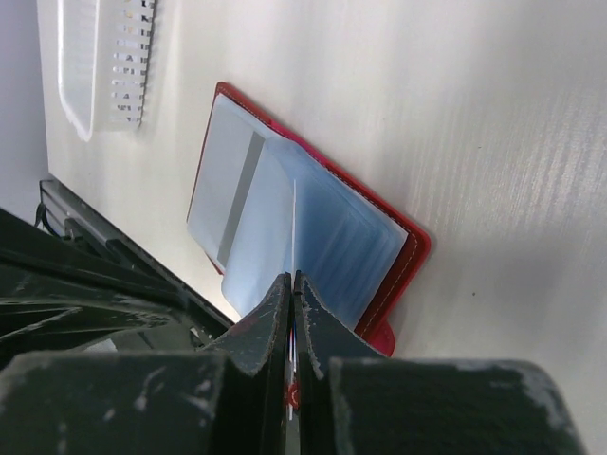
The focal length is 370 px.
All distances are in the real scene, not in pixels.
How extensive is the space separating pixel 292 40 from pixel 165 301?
13.0 centimetres

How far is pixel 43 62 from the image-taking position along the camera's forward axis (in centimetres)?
54.9

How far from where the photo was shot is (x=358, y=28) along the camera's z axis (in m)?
0.145

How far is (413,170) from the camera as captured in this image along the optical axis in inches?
5.33

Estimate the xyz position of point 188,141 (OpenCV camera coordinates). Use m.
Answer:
(-0.080, -0.062, 0.257)

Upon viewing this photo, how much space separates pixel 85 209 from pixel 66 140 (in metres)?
0.108

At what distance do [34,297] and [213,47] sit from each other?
16.9 cm

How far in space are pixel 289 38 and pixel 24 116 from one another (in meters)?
0.655

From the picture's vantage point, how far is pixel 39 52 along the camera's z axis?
2.004 feet

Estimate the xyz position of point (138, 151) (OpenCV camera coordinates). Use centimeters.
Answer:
(-14.3, -6.9, 32.2)

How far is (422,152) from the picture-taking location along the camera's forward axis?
0.434 ft

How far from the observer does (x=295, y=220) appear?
16.7cm

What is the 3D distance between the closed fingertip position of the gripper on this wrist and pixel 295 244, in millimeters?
25

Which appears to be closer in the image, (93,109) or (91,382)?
(91,382)

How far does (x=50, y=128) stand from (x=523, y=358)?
0.670 meters

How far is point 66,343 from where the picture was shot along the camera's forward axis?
15.1 centimetres

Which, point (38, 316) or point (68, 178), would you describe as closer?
point (38, 316)

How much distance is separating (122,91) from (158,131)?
40 mm

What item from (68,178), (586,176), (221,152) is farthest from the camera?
(68,178)

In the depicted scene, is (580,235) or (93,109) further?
(93,109)

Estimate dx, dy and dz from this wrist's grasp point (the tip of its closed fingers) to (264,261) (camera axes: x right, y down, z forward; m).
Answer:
(-0.016, -0.005, 0.037)

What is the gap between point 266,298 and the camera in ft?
0.371

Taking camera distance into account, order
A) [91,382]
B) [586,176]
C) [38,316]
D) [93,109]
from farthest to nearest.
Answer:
[93,109]
[38,316]
[586,176]
[91,382]

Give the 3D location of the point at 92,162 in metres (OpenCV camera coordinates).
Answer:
(-0.246, -0.079, 0.429)

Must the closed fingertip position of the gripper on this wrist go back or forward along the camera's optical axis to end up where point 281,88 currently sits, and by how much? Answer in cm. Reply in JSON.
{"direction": "forward", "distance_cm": 3.3}

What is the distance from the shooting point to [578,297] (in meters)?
0.103

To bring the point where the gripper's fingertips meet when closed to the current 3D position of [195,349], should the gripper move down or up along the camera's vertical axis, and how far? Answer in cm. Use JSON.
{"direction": "down", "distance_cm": 7.0}
